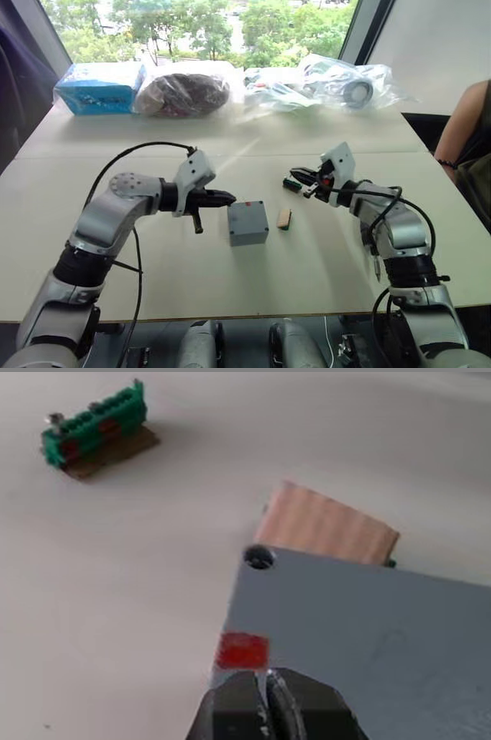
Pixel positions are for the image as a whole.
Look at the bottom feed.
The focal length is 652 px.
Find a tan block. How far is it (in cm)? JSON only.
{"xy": [333, 525], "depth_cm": 21.7}
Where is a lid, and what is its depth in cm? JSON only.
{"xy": [421, 680], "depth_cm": 14.6}
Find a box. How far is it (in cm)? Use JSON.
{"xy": [396, 725], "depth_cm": 13.9}
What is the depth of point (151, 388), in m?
0.289
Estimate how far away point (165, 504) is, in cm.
25.0
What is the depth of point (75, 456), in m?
0.251
